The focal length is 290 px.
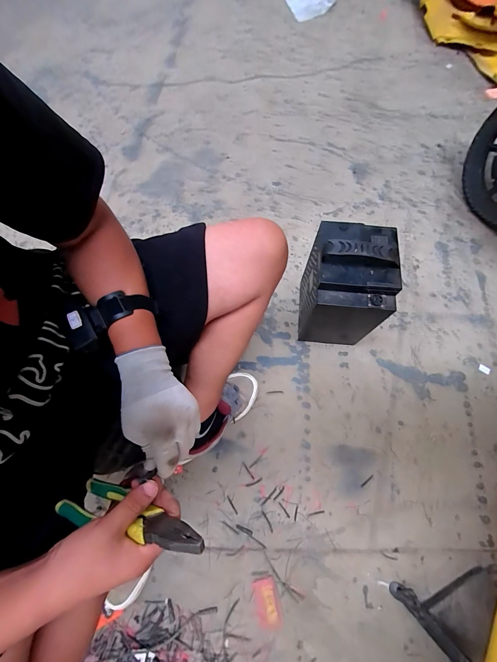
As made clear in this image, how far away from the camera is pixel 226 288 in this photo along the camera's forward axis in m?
0.442

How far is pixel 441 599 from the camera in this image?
57.3 centimetres

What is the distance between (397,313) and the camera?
2.648 feet

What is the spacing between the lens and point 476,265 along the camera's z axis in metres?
0.859

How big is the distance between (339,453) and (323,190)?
794 mm

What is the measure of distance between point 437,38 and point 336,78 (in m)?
0.493

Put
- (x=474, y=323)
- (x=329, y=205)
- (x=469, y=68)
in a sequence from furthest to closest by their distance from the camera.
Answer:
(x=469, y=68) > (x=329, y=205) > (x=474, y=323)

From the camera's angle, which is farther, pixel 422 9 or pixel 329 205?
pixel 422 9

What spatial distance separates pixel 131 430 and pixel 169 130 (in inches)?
41.25

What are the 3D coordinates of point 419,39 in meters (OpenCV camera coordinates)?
(0.682, -1.168, 1.144)

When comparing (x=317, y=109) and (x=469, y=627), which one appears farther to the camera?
(x=317, y=109)

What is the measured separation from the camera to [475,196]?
0.933m

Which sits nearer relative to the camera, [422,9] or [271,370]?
[271,370]

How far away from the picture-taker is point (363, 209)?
3.032 ft

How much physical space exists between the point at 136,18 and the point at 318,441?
5.699 feet

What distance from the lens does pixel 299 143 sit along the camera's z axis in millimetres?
1006

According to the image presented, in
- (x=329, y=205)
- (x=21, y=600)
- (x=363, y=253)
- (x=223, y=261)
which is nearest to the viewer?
(x=21, y=600)

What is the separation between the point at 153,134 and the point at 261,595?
1.343 metres

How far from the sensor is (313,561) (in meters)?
0.621

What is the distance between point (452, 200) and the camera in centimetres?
94.3

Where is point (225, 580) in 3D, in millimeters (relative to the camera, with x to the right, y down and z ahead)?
(-50, 537, 614)

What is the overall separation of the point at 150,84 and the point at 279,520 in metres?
1.475

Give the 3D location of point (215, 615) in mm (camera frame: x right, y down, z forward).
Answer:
(-69, 589, 591)
